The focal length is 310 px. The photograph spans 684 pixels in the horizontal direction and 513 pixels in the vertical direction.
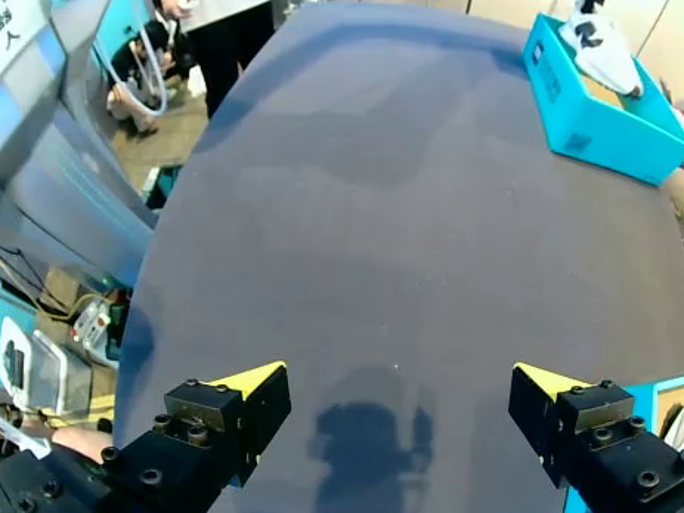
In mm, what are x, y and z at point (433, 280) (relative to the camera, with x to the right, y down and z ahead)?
(112, 29, 371)

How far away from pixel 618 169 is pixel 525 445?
0.524 meters

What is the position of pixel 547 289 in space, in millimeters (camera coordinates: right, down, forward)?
(270, 45, 347)

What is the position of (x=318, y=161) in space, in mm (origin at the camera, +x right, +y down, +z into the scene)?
(-39, -144, 462)

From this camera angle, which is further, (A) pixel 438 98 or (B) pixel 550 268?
(A) pixel 438 98

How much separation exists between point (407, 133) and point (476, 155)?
0.118 meters

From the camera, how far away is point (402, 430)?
1.001 feet

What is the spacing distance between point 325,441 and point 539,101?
69.0 cm

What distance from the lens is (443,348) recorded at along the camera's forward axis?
13.27 inches

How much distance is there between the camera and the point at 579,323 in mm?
322

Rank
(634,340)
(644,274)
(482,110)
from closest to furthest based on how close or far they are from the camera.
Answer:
1. (634,340)
2. (644,274)
3. (482,110)

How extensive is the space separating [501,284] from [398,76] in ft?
1.474

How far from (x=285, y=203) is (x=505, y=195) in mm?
323

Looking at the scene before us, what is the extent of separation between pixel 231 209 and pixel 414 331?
1.020 ft

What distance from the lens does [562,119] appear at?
0.392 m

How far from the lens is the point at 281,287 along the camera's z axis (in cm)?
38.8

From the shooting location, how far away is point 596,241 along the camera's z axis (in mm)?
363

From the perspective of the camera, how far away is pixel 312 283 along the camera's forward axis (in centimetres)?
38.6

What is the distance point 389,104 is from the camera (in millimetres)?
505

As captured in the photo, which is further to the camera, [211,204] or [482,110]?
[482,110]

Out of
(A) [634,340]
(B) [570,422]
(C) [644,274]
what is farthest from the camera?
(C) [644,274]

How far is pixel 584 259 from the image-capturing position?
0.355m

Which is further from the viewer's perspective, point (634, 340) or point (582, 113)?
point (582, 113)
